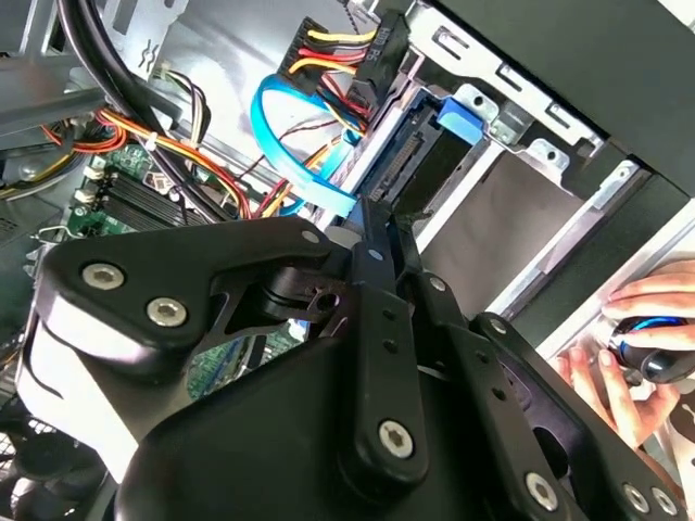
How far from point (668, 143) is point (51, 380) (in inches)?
7.35

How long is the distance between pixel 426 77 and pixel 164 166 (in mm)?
156

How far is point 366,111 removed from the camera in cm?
20.6

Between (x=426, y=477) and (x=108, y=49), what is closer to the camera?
(x=426, y=477)

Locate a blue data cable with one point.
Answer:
[276, 152]

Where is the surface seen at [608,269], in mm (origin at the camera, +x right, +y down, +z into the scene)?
(102, 5, 166)

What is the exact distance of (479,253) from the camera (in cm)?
26.5

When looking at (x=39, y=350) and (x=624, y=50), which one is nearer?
(x=39, y=350)

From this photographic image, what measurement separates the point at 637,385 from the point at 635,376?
15mm

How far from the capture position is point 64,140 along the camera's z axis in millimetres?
261

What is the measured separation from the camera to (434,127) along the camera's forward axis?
0.163 metres

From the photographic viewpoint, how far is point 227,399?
0.217 ft

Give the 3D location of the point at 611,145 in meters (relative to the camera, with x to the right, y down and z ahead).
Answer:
(0.094, -0.040, 0.150)

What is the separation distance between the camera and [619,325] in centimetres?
36.8

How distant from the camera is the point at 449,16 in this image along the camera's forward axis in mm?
133

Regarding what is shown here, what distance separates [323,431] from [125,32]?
0.833 feet

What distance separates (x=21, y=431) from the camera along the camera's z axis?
1.063 feet

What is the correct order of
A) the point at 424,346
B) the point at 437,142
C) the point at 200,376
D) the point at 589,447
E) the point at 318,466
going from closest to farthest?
the point at 318,466
the point at 589,447
the point at 424,346
the point at 437,142
the point at 200,376
